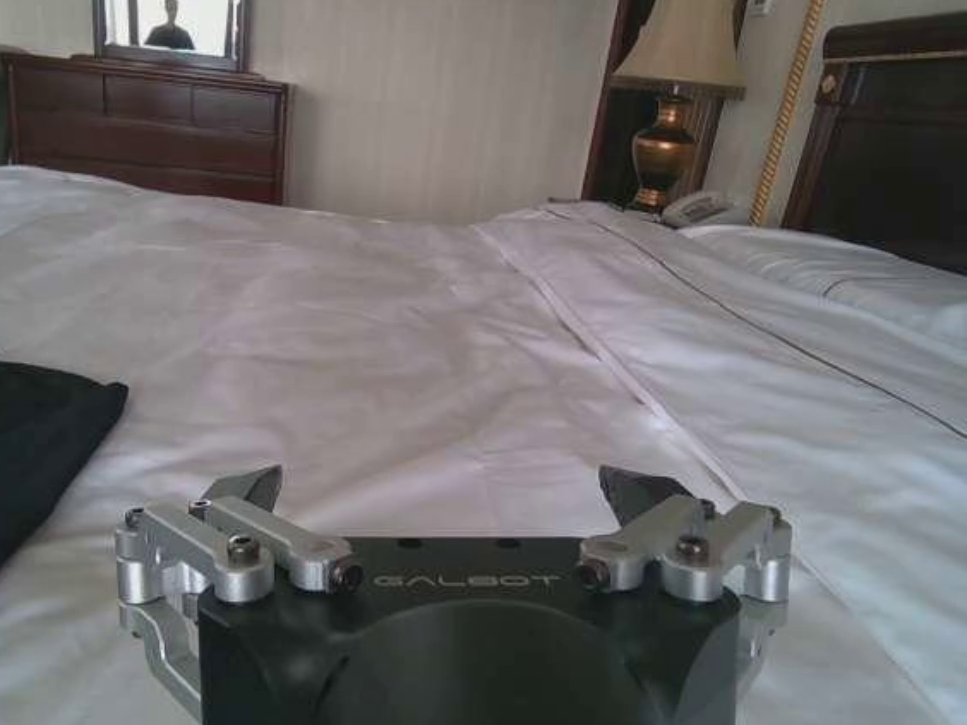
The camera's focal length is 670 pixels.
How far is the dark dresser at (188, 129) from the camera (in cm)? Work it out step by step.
Real size: about 114.6 cm
Edge pixels: (11, 110), (286, 141)
Size in pixels = sqrt((286 - 11)^2 + (141 - 110)^2) = 277 px
Depth = focal length * real size / size in pixels = 670 * 114.6 / 277 = 277.2 cm
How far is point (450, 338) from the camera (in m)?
0.84
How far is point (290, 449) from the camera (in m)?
0.56
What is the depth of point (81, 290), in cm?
83.5
